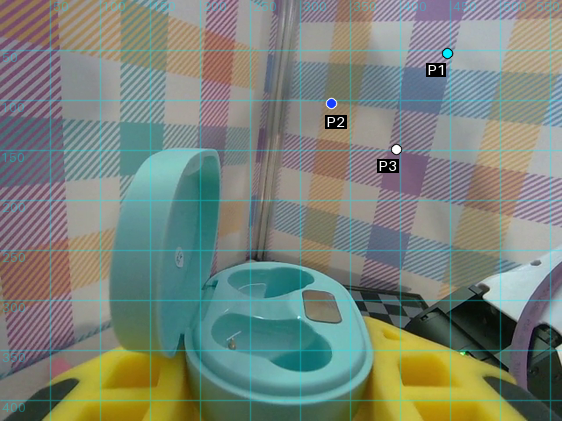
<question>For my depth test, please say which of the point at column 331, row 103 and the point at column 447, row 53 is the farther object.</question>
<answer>point at column 331, row 103</answer>
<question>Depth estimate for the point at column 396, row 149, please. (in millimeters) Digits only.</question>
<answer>763</answer>
